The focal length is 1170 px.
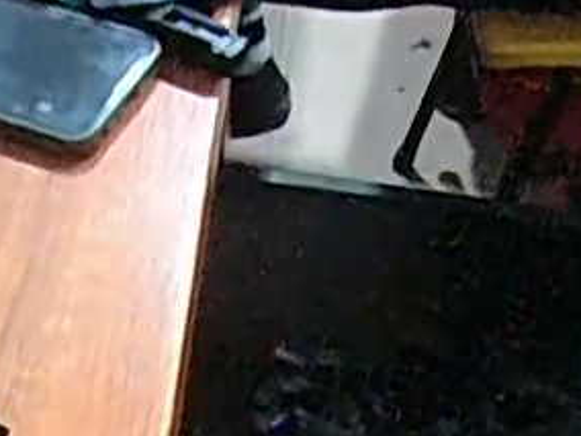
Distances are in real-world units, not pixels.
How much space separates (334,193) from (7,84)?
1.445 feet

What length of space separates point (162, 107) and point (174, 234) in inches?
2.81

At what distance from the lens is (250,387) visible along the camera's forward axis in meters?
0.88

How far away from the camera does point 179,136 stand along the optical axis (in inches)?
19.42

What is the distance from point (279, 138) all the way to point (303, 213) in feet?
1.63

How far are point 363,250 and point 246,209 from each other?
0.10 m

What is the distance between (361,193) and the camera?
3.022 feet

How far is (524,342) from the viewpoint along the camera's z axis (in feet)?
2.88

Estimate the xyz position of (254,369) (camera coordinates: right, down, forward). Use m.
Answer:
(-0.027, 0.115, 0.888)

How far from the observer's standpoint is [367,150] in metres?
1.66

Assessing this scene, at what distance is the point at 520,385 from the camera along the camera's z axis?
2.829 feet

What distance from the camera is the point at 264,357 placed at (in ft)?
2.93

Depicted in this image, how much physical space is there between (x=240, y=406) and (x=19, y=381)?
0.48 meters

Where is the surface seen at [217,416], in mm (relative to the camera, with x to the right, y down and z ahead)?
(-54, 146, 862)

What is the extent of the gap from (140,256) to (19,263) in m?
0.05

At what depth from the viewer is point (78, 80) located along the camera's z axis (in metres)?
0.51

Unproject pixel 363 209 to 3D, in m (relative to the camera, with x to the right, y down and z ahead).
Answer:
(0.055, -0.006, 0.914)

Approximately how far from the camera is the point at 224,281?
90.0 cm
